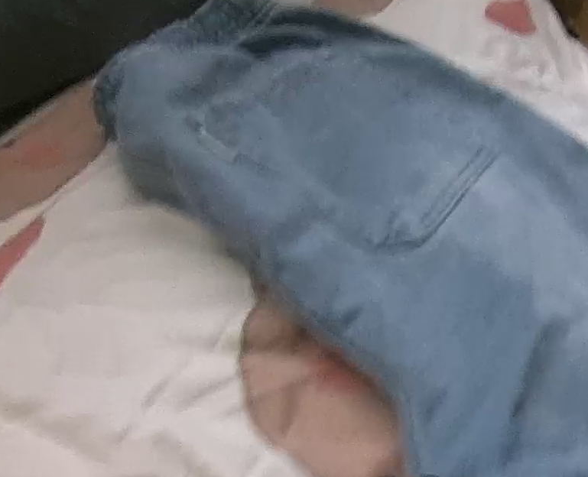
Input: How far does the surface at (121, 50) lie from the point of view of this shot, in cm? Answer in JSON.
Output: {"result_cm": 49.8}
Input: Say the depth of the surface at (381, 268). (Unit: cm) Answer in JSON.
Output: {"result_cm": 28.3}
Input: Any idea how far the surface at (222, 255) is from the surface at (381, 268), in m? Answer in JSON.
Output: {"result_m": 0.088}
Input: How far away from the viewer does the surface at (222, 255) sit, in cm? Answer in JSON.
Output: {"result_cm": 31.1}
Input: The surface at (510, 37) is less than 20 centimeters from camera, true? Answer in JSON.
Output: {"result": false}
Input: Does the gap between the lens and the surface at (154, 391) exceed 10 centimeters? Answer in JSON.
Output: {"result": true}
